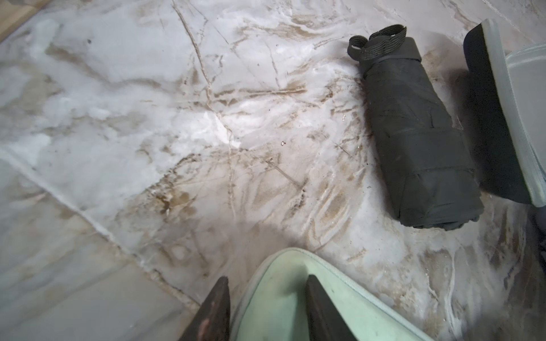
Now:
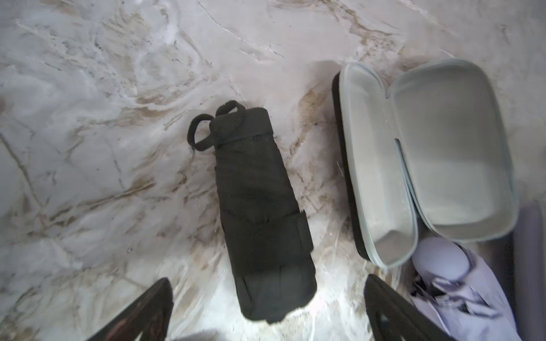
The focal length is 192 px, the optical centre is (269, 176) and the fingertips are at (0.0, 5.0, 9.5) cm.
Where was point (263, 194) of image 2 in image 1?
[431, 104]
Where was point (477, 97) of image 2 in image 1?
out of view
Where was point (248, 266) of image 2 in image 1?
[424, 164]
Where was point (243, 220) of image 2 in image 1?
[414, 122]
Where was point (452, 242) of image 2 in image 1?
out of view
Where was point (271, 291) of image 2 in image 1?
[451, 191]
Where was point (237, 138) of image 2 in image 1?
[396, 57]
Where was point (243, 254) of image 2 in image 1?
[417, 152]
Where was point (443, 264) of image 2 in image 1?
out of view
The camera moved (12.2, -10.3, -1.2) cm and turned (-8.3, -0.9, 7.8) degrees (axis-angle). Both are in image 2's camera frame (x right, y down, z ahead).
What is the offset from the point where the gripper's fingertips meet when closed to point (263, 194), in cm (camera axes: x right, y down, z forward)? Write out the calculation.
In image 1: (431, 104)
Lens distortion: small
With the camera's turn undone = (431, 104) rotated by (8.3, 0.9, -7.8) degrees = (435, 45)
Parallax in x = 435 − 263 = 172 px
Pixels from centre = 435 − 269 = 166 px
Depth = (focal length × move right − pixels from centre × move ahead) / parallax = (192 × 12.2 − 166 × (-1.2)) / 172 = (2342.4 − (-199.2)) / 172 = 2541.6 / 172 = 14.8 cm
Right of the camera ≈ -0.5 cm
Down from the camera ≈ 1.2 cm
Offset = (right, down, depth) − fingertips = (-0.5, 1.2, 14.8) − (0.0, 5.0, 9.5) = (-0.5, -3.8, 5.3) cm
If I closed now, would that point be between the fingertips? no
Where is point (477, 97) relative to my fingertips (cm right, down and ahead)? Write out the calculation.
In image 1: out of view, so can't triangulate
Depth by eye ≈ 19.6 cm
Right of the camera ≈ 21.3 cm
Down from the camera ≈ -7.7 cm
Offset = (right, down, depth) − fingertips = (21.3, -7.7, 19.6) − (0.0, 5.0, 9.5) = (21.3, -12.7, 10.1) cm
If I closed now, would that point be between the fingertips? no
